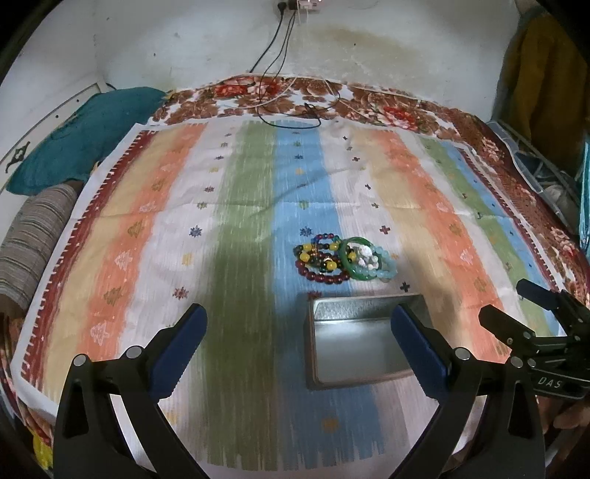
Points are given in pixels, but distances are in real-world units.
1. Can you estimate how far the point at column 430, row 240 is from the point at column 225, row 270?
Roughly 36.9 cm.
2. Guess how far the point at column 153, row 157 is from the lens.
About 49.2 cm.
3. Report the depth value at the point at column 225, row 270.
Depth: 31.3 cm.
4. Need the closer of the point at column 314, row 408 and the point at column 357, row 352 to the camera.
The point at column 314, row 408 is the nearer one.
